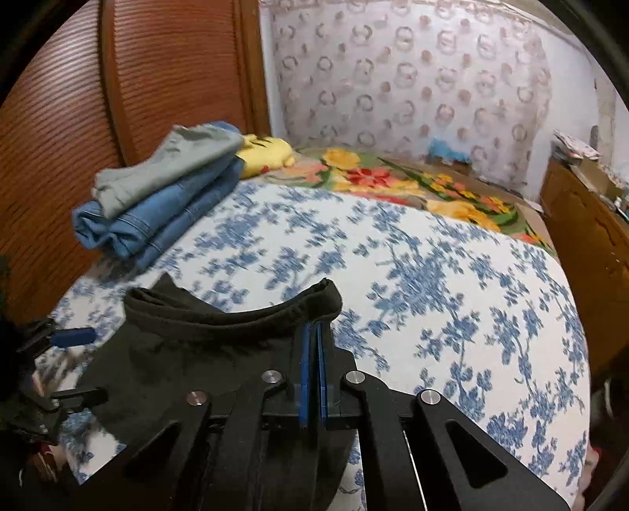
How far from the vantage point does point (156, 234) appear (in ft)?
0.907

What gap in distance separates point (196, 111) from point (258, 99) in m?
0.475

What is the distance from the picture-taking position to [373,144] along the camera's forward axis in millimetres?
1752

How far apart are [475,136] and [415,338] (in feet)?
6.246

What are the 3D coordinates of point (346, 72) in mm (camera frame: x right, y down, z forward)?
(257, -1501, 1418)

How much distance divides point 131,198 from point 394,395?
0.326m

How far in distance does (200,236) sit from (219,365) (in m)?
0.211

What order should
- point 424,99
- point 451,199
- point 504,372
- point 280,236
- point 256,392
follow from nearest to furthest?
point 256,392, point 504,372, point 280,236, point 451,199, point 424,99

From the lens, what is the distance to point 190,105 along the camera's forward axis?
726 mm

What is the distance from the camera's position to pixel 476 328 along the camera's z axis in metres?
0.183

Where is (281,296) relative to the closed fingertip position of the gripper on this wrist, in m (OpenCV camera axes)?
(-0.031, -0.010, 0.104)

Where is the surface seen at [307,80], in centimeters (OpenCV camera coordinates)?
(-4.3, -154.1, 157.2)

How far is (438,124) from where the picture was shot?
141.3cm

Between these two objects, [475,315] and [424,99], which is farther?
[424,99]

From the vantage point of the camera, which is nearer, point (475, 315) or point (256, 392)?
point (256, 392)

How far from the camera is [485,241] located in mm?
266

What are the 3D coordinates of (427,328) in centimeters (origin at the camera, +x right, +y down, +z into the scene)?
(9.9, 5.1, 19.1)

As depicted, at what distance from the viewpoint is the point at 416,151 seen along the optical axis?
5.372 ft

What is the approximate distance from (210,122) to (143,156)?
1.181 feet

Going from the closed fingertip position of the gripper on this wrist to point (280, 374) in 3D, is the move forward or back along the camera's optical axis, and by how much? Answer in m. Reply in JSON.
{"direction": "back", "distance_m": 0.051}

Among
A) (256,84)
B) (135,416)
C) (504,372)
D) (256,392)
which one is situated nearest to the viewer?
(256,392)

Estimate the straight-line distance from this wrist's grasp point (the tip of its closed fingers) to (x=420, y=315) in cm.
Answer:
12.0

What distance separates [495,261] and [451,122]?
5.706 feet

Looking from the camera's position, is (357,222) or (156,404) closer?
(156,404)

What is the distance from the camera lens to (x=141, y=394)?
0.136 meters

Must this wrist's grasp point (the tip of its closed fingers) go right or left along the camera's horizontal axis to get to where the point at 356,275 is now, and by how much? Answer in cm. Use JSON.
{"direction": "right", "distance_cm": 4.3}

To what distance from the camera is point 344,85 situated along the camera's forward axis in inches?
59.19
